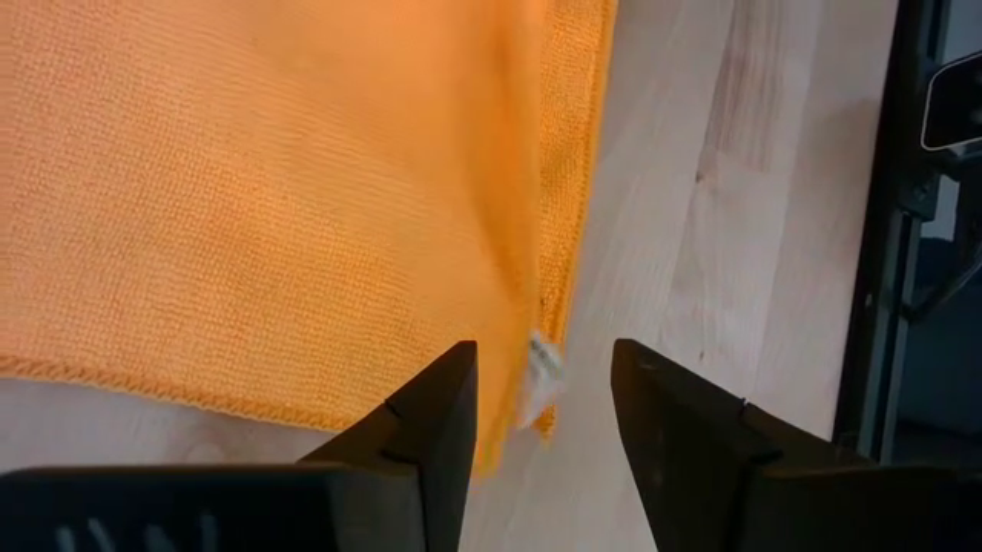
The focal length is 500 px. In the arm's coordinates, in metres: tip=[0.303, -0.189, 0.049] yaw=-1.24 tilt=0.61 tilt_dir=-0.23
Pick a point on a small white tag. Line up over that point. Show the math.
Small white tag: pixel (536, 368)
Spot straight below the gripper: (468, 364)
Offset right in the picture ≈ 0.022 m
Offset up in the picture ≈ -0.001 m
Picture right, in the arm's axes = (cos(yaw), sin(yaw)) = (cos(-1.24), sin(-1.24)) = (0.325, -0.946)
Picture up, in the arm's axes = (-sin(yaw), cos(yaw)) = (0.946, 0.325)
Move = offset right * picture right + offset up * picture up = 0.022 * (0.325, -0.946) + (-0.001) * (0.946, 0.325) = (0.006, -0.021) m
Target = tip + move = (0.303, -0.189) + (0.006, -0.021) = (0.309, -0.210) m
Length of the move = sqrt(0.006^2 + (-0.021)^2) = 0.022 m
Lined up before the move (within 0.02 m)? 0.022 >= 0.02, so no
